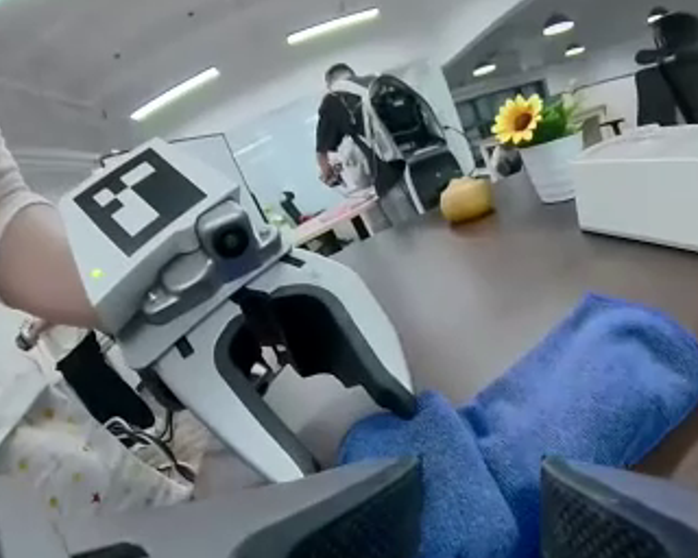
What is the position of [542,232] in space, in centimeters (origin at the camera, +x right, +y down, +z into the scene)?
(24.0, -6.5, 37.0)

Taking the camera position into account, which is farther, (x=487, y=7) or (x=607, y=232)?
(x=487, y=7)

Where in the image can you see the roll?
[456, 528]

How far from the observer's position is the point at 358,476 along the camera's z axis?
9.1cm

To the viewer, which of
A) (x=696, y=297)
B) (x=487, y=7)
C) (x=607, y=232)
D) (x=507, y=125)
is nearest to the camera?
(x=696, y=297)

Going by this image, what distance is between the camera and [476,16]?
3427 millimetres

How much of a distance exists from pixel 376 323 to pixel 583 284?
191 millimetres

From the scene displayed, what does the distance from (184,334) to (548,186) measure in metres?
0.503

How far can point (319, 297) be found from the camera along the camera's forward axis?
177mm

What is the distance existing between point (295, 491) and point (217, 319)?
0.107 metres

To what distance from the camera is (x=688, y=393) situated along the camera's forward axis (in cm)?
8.1

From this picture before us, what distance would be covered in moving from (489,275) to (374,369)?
0.234m

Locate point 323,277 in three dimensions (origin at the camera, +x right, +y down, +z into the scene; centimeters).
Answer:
(-1.3, -0.1, 18.6)

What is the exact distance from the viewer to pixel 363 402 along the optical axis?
0.251 metres

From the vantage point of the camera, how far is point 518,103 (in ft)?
1.427

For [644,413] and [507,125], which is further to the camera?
[507,125]

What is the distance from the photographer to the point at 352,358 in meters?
0.166

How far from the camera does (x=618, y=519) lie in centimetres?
4.6
